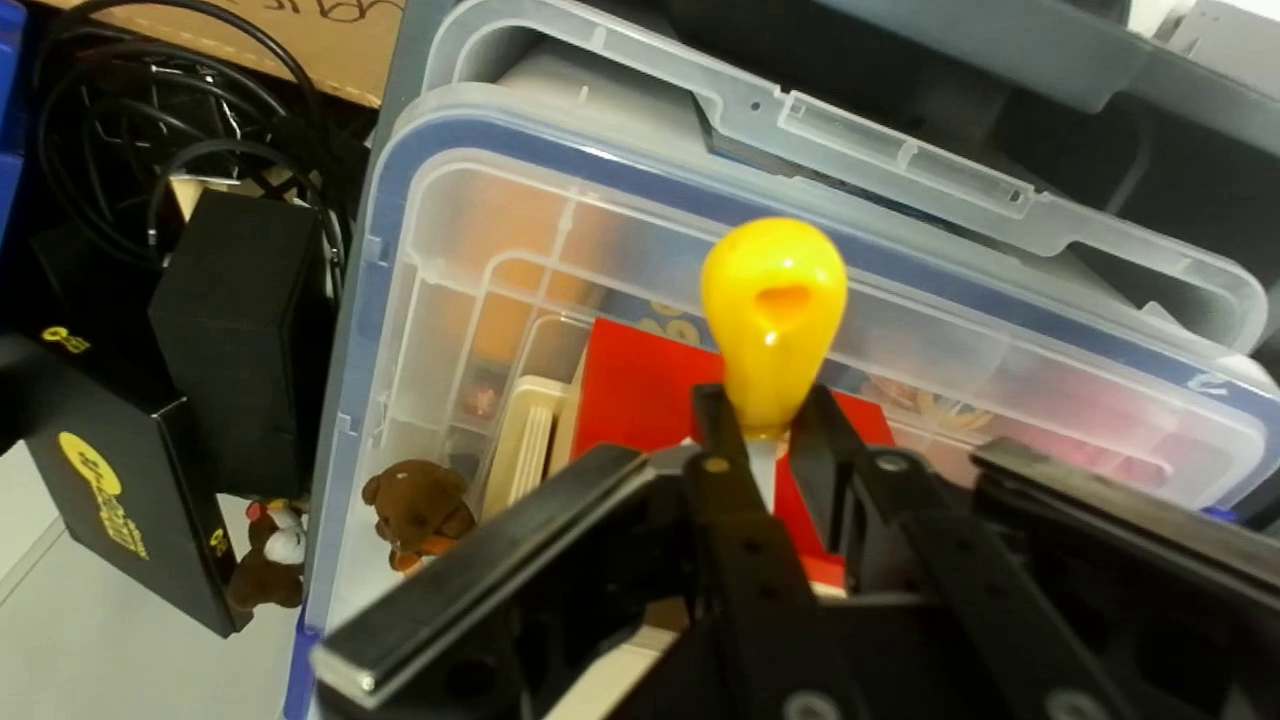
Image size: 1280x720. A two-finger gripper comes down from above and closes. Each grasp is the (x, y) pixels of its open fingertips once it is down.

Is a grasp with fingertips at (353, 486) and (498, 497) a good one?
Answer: Yes

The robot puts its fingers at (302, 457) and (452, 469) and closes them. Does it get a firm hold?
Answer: No

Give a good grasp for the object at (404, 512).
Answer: [[341, 475], [509, 482]]

